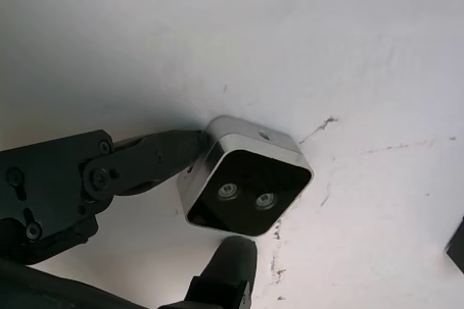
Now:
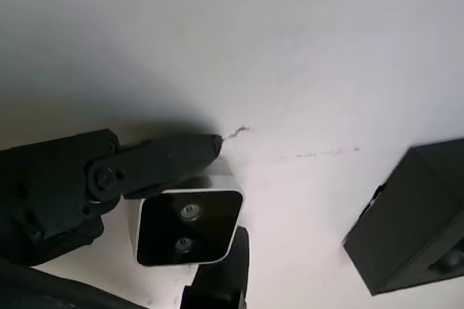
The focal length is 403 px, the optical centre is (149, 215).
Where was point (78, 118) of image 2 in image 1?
[192, 109]
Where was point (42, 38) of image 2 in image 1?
[165, 34]
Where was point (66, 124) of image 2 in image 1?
[182, 115]
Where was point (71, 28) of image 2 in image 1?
[189, 22]
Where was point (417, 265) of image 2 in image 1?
out of view
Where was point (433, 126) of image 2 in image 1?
out of view
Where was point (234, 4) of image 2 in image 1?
out of view
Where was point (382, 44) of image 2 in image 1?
out of view
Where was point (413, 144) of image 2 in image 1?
out of view
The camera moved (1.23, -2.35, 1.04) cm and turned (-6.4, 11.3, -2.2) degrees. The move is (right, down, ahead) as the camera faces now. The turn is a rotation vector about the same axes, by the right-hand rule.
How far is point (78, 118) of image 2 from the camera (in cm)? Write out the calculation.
Match in image 1: (192, 109)
Lens distortion: small
With the camera's turn undone = (192, 109) rotated by (6.4, -11.3, 2.2) degrees = (117, 60)
Shift in y = 60 - 118 = -58 px
Pixels from centre = 60 - 215 = -155 px
Depth = (focal length × move down - pixels from centre × move ahead) / shift = (403 × (-2.35) - (-155) × 1.04) / (-58) = (-947.05 - (-161.2)) / (-58) = -785.85 / (-58) = 13.5 cm
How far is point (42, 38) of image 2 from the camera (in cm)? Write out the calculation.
Match in image 1: (165, 34)
Lens distortion: small
With the camera's turn undone = (165, 34) rotated by (6.4, -11.3, 2.2) degrees = (92, -26)
Shift in y = -26 - 38 = -64 px
Pixels from centre = -26 - 215 = -241 px
Depth = (focal length × move down - pixels from centre × move ahead) / shift = (403 × (-2.35) - (-241) × 1.04) / (-64) = (-947.05 - (-250.64)) / (-64) = -696.41 / (-64) = 10.9 cm
